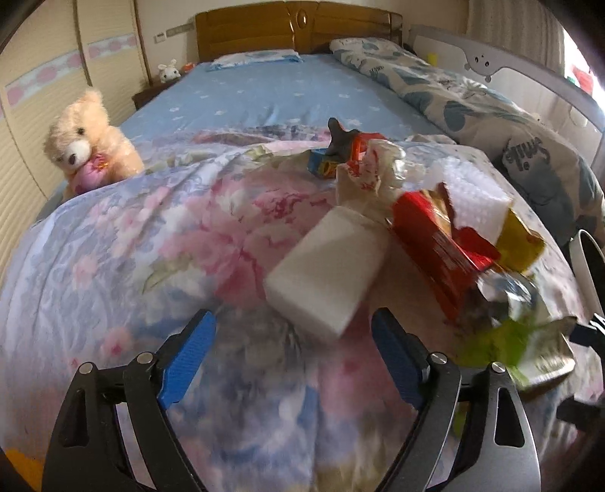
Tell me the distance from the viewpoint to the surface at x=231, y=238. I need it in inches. Close to 7.0 inches.
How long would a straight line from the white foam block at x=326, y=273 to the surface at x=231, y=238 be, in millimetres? Around 89 millimetres, point to point.
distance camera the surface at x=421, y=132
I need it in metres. Looks like 0.483 metres.
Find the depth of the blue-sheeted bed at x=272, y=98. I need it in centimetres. The camera is 63.4 centimetres from the blue-sheeted bed at x=272, y=98.
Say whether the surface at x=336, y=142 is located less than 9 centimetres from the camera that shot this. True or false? false
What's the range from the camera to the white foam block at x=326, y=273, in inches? About 4.8 inches from the camera.
